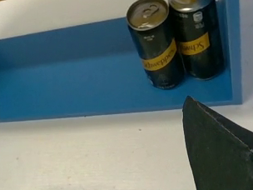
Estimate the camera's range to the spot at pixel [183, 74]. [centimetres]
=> Maybe 49.5 cm.
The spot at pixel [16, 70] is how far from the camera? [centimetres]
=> The camera is 62.9 cm from the spot at pixel [16, 70].
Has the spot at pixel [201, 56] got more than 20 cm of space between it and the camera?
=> yes
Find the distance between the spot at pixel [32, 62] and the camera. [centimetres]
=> Looks like 62.6 cm.
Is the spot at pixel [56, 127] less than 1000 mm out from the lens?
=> yes
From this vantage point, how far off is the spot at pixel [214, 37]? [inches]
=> 16.7 in or so.
